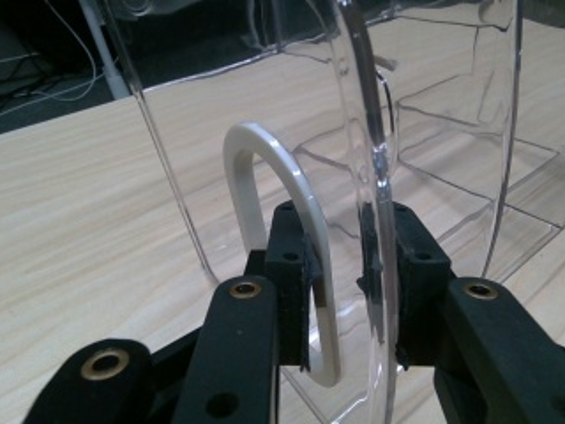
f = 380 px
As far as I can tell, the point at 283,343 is 0.079 meters from the camera.
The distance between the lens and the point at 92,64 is 1.781 meters.
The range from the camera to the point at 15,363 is 0.188 meters.
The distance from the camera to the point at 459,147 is 0.283 meters.
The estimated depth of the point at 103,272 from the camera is 0.223 meters.
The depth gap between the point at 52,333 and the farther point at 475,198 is 0.044 meters.
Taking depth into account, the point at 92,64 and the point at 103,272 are 1.865 meters apart.
